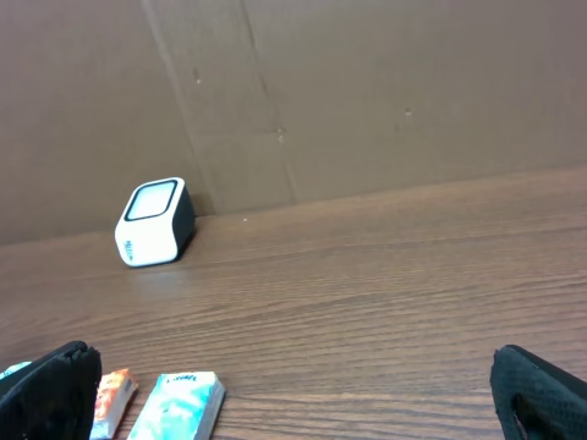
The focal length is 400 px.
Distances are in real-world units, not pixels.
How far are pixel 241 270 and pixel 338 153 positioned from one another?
9.24 inches

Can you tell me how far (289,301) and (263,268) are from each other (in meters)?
0.084

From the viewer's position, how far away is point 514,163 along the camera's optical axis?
1.818ft

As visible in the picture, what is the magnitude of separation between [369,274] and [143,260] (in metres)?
0.328

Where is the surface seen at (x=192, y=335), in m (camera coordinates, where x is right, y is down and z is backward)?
(-0.104, 0.119, -0.412)

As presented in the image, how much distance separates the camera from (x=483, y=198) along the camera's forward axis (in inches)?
20.29

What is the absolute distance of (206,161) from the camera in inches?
25.98

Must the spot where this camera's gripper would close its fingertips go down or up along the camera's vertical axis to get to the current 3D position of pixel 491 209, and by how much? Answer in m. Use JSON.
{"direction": "up", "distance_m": 0.047}

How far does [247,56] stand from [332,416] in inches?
18.70

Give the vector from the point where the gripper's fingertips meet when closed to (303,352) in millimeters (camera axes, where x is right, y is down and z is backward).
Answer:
(7, 83, -257)

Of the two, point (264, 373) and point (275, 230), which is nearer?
point (264, 373)

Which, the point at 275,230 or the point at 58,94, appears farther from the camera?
the point at 58,94

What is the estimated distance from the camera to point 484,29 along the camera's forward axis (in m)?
0.486

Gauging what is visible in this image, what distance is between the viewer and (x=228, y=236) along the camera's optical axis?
0.604m

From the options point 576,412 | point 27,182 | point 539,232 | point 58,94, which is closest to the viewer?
point 576,412

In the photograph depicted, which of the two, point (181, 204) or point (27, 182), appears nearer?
point (181, 204)

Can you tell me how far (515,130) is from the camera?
1.751 ft

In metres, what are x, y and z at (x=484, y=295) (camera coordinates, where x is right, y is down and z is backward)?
(0.175, 0.069, -0.358)

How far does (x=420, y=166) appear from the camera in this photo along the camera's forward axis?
0.586m

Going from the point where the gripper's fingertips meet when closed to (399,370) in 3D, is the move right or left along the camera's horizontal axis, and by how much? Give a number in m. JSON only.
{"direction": "right", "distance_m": 0.081}

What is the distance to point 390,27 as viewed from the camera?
507 mm

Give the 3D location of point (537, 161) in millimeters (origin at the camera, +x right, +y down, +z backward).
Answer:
(345, -82, -548)

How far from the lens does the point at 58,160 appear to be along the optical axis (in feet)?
2.385

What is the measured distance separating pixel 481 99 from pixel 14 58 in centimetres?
72.2

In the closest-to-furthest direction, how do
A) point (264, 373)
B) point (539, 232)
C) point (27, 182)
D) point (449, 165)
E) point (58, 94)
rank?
point (264, 373) < point (539, 232) < point (449, 165) < point (58, 94) < point (27, 182)

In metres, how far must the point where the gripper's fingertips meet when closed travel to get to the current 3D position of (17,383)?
0.057

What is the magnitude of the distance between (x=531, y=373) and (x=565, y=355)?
0.263 metres
